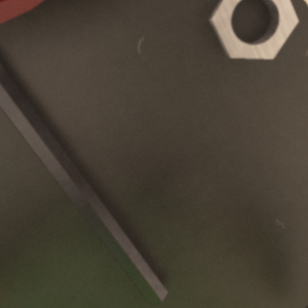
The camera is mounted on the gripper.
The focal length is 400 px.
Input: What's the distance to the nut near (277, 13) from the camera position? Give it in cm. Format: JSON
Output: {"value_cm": 8.5}
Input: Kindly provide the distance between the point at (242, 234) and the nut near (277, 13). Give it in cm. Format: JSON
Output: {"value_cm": 5.9}
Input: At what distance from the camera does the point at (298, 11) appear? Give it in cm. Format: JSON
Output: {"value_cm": 9.1}
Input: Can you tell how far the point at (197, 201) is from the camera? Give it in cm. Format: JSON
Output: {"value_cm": 10.8}
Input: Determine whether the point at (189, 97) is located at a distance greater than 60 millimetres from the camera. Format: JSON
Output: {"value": true}
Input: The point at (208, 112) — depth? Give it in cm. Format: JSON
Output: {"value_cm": 10.0}
